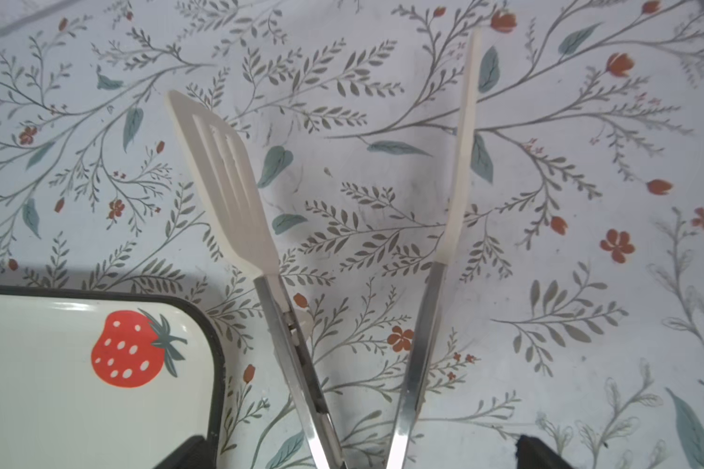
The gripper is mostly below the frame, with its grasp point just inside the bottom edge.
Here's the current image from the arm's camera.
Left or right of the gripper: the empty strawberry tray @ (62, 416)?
Left.

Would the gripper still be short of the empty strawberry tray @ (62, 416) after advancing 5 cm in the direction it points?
Yes.

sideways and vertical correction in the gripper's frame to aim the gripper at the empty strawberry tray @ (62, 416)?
Left by 18.7 cm and down by 7.4 cm.

